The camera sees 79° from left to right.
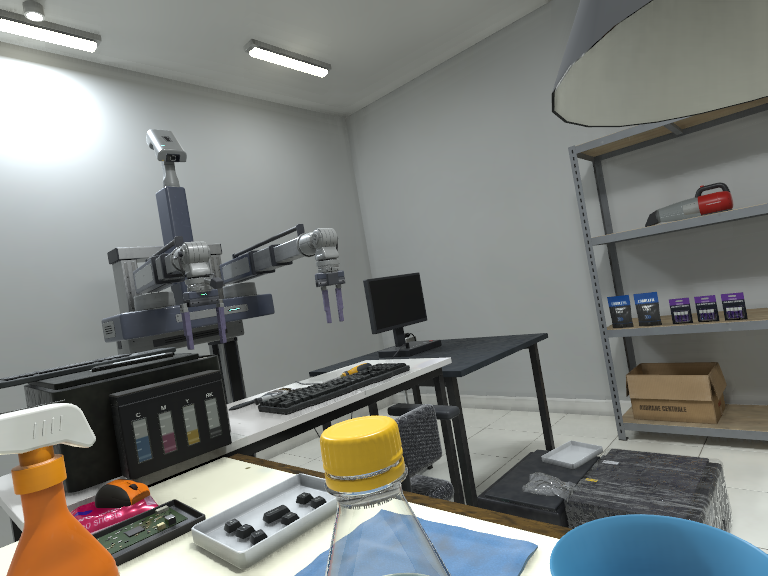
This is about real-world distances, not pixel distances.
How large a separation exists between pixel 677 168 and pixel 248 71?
2.685 meters

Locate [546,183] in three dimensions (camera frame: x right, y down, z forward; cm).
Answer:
(105.5, -67.8, 299.7)

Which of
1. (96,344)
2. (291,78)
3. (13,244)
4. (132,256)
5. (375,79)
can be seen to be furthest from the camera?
(375,79)

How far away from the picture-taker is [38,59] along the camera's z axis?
2.489m

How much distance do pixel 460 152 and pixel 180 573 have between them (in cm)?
327.2

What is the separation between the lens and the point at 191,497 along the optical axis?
72.4 cm

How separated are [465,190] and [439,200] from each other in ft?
0.791

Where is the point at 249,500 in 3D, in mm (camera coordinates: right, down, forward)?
(-183, 290, 630)

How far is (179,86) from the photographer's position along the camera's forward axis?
3.052 m

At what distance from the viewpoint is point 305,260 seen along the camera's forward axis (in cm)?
362.4

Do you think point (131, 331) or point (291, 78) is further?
point (291, 78)

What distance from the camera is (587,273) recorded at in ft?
9.467

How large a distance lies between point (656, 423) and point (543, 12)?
8.232 ft

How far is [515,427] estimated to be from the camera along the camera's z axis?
2959 millimetres

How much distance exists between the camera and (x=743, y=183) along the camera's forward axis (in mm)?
2328

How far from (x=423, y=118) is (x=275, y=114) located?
1.152 metres

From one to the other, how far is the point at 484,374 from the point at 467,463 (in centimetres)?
196.3

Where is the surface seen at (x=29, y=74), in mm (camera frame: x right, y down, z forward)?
(-1881, -1133, 2451)

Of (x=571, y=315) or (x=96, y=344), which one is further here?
(x=571, y=315)

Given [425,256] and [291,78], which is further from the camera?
[425,256]

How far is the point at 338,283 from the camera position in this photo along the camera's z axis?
133.4 centimetres

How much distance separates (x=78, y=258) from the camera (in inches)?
98.62

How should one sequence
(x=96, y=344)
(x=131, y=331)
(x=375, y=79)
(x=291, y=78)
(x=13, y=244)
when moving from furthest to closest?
(x=375, y=79) > (x=291, y=78) > (x=96, y=344) > (x=13, y=244) > (x=131, y=331)
